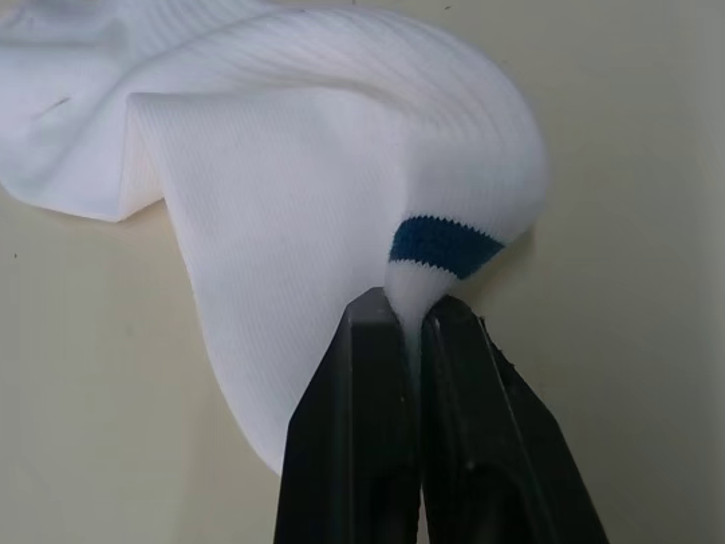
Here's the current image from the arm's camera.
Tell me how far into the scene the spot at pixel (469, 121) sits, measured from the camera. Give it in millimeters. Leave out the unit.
91
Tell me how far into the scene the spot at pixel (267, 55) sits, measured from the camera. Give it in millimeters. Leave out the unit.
114
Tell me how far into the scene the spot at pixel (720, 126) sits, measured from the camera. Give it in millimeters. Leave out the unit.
97
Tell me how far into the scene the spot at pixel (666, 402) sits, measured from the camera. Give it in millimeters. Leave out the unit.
86
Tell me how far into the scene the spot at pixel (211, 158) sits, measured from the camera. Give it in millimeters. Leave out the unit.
111
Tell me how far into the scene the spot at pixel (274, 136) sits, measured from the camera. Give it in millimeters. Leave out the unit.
109
